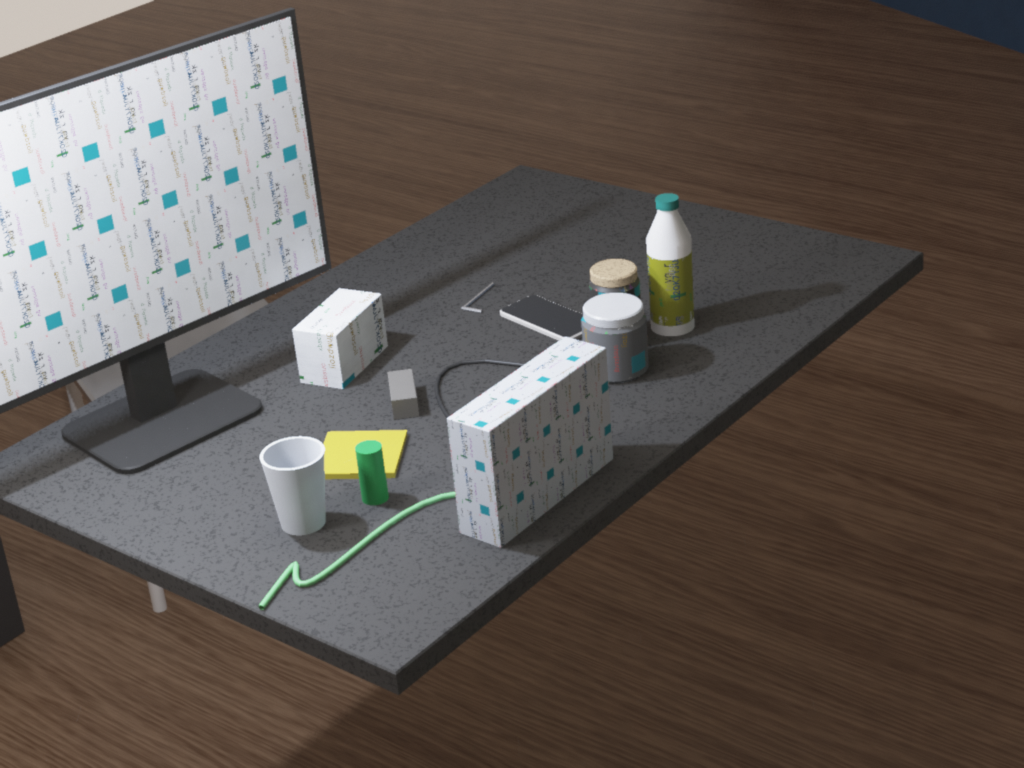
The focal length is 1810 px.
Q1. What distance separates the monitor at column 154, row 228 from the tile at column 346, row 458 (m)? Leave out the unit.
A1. 0.37

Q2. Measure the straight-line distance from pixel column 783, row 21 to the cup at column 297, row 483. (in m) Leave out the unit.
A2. 4.92

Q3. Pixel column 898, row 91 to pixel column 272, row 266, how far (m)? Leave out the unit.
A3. 3.89

